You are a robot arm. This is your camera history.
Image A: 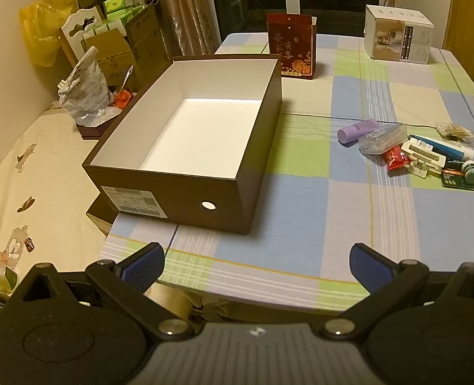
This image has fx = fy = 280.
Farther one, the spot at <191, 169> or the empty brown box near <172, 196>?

The spot at <191, 169>

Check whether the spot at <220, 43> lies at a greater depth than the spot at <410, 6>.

Yes

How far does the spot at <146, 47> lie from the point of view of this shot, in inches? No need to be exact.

51 inches

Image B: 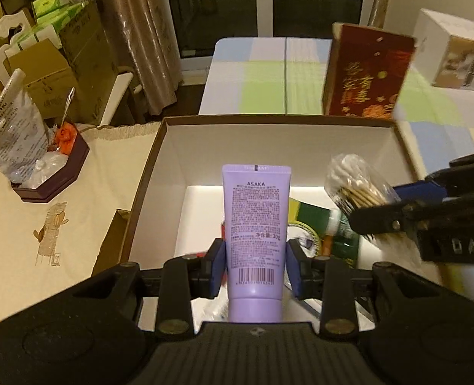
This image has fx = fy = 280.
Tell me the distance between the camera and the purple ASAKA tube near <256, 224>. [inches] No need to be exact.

5 inches

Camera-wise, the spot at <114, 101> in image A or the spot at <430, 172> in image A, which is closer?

The spot at <430, 172> in image A

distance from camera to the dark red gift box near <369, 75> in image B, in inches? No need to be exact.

13 inches

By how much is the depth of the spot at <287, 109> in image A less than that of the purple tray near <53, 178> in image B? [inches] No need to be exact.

5 inches

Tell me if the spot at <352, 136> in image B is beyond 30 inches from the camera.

No

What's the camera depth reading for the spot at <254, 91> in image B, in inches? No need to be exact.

19 inches

